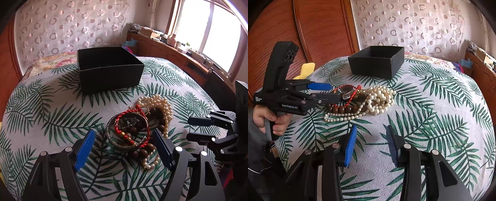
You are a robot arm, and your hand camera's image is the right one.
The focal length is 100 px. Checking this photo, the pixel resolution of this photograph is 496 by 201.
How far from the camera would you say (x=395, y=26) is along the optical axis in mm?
1415

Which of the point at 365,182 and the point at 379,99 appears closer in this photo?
the point at 365,182

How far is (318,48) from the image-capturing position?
78.1 cm

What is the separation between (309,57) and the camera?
2.378 feet

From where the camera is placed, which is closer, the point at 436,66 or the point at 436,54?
the point at 436,66

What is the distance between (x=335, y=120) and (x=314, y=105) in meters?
0.05

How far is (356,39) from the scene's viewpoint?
1900 mm

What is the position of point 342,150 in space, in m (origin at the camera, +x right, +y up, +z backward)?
(-0.025, -0.039, -0.071)

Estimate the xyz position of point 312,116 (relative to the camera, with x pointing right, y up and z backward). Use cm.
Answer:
(-13.0, -2.7, -18.1)

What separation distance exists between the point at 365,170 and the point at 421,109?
0.435 feet

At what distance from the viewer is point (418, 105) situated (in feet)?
0.53

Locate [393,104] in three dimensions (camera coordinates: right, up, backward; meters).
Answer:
(0.040, -0.001, -0.170)

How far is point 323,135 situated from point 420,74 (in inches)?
10.66

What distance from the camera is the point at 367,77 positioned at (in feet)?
0.82

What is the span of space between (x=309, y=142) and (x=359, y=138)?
0.10 metres

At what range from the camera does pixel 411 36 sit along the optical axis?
142.8cm

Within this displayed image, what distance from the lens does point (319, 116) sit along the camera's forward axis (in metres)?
0.18

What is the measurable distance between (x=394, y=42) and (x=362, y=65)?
197.7cm

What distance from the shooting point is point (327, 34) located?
79.0cm

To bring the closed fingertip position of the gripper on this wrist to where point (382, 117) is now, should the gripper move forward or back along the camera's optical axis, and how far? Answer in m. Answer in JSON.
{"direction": "forward", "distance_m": 0.026}

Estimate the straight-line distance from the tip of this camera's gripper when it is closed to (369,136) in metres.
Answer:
0.01

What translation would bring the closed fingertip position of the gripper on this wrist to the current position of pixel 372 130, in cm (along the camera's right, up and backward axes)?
(0.1, -0.3, -1.2)

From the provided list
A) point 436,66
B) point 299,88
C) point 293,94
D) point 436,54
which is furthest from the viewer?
point 436,54

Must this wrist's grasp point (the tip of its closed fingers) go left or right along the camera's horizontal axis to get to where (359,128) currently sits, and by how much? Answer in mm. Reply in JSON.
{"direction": "left", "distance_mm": 19}

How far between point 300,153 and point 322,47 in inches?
42.84

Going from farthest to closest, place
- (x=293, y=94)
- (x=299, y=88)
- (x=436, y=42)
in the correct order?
(x=436, y=42) → (x=299, y=88) → (x=293, y=94)
